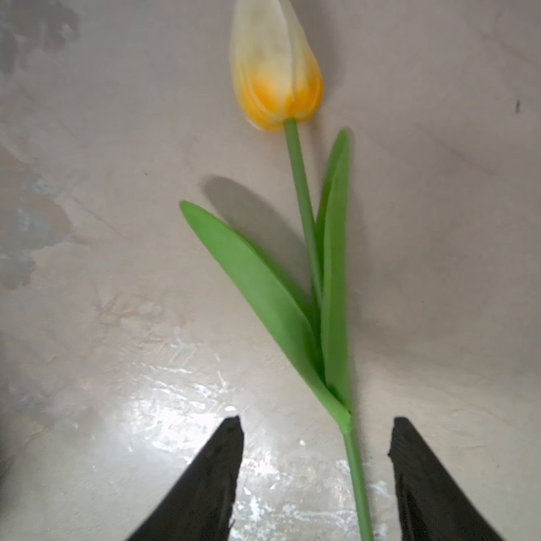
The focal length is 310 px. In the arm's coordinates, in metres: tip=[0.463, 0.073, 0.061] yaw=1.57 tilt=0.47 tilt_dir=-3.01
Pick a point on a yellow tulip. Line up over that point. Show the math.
Yellow tulip: pixel (274, 64)
Going straight down, the gripper lands at: (317, 402)
Error right in the image ~ -0.013 m
Error up in the image ~ 0.115 m
Image right, in the arm's axes = (cos(yaw), sin(yaw)) = (cos(1.57), sin(1.57)) = (0.001, 1.000)
Image up, in the arm's axes = (-sin(yaw), cos(yaw)) = (-1.000, 0.001)
Move = error right * image right + error up * image up = -0.013 * (0.001, 1.000) + 0.115 * (-1.000, 0.001) = (-0.115, -0.013) m
Target = tip + move = (0.463, 0.073) + (-0.115, -0.013) = (0.348, 0.060) m
Distance to move = sqrt((-0.115)**2 + (-0.013)**2) = 0.116 m
Lined up before the move (within 0.02 m)? 0.116 >= 0.02, so no
